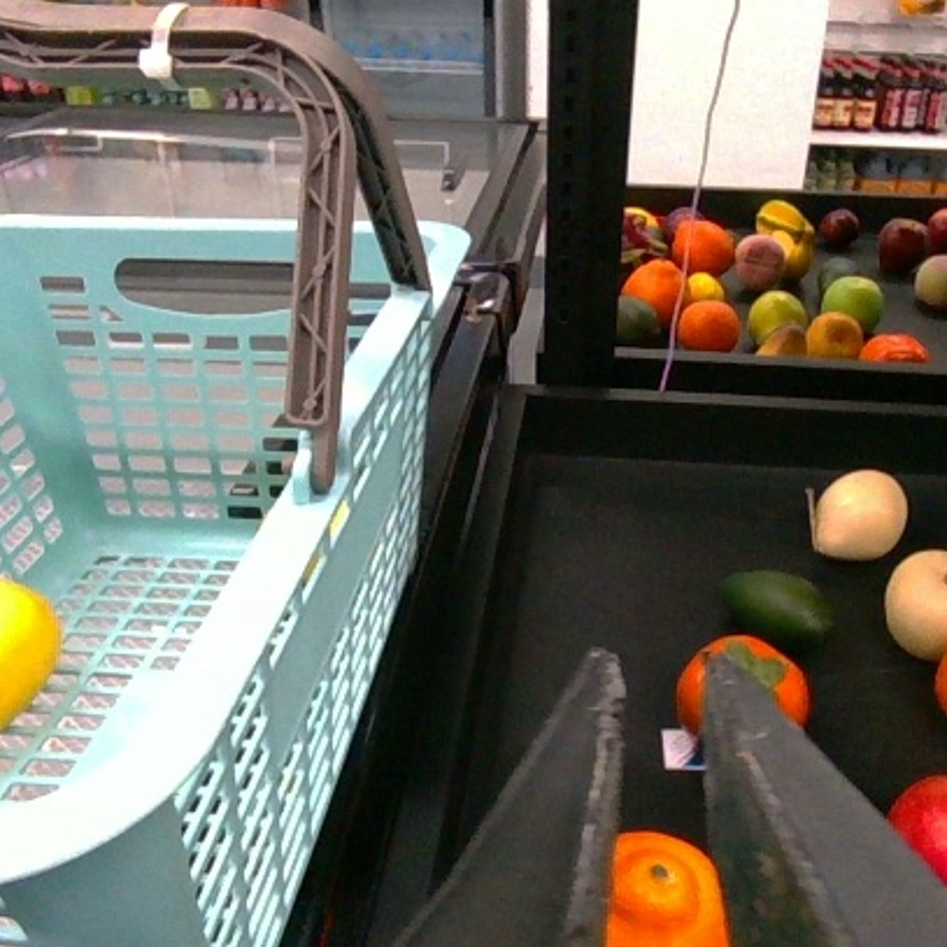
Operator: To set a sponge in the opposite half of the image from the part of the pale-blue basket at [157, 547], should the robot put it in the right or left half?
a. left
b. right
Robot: b
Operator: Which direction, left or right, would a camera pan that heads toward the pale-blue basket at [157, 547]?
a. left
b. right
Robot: a
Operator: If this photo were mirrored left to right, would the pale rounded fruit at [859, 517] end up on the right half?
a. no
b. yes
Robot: a
